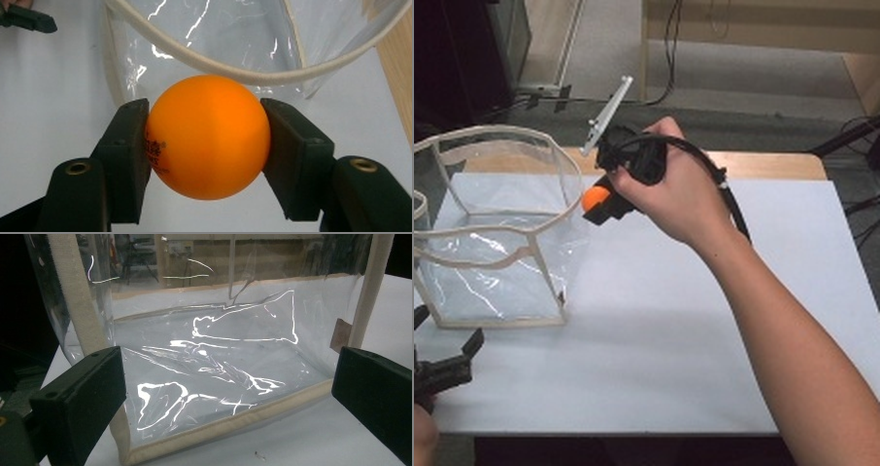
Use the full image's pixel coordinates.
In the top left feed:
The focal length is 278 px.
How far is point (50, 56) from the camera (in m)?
0.35
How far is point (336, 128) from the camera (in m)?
0.34
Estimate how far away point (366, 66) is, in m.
0.35
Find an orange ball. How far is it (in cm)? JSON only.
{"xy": [207, 135], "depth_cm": 8.5}
